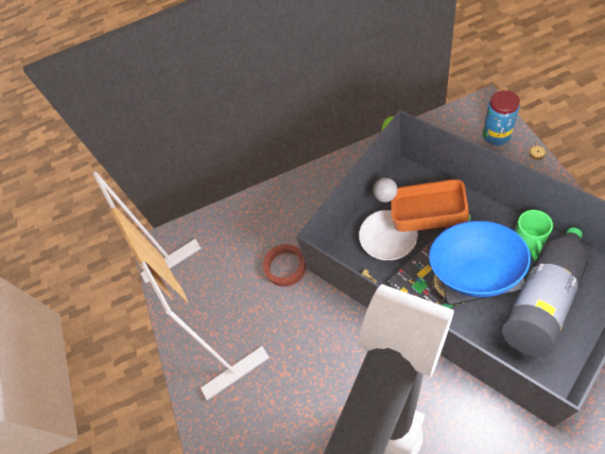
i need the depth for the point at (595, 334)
The depth is 106.8 centimetres.
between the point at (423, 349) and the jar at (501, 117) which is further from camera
The jar at (501, 117).
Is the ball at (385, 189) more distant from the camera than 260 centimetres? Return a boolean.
False
